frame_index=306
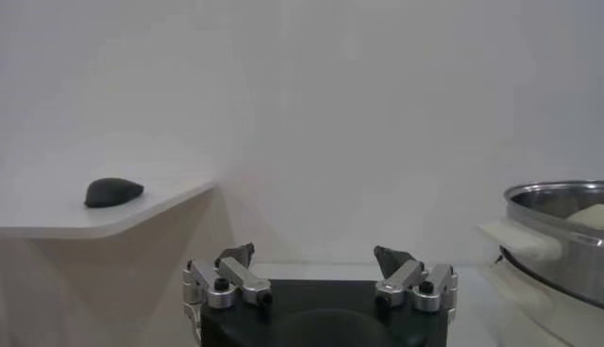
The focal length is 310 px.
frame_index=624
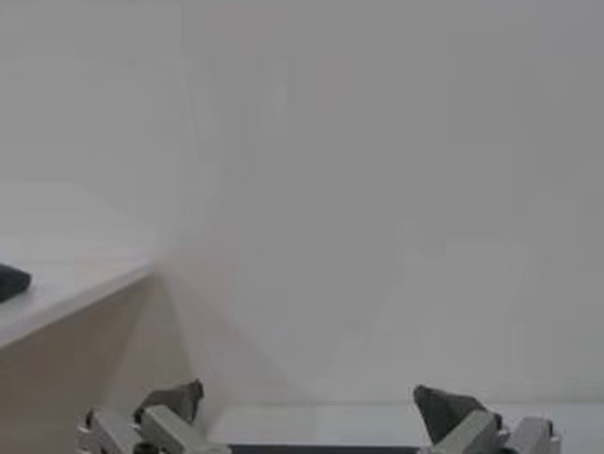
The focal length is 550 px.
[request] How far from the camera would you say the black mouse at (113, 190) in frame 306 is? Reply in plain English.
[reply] Somewhere near 499 mm.
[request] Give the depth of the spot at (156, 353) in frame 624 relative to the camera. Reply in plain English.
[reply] Roughly 722 mm.
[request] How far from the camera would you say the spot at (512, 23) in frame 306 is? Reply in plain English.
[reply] It's 587 mm away.
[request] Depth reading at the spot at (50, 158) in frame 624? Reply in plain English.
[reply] Looks like 698 mm.
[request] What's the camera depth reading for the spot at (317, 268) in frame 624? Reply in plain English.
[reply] Looks like 681 mm.
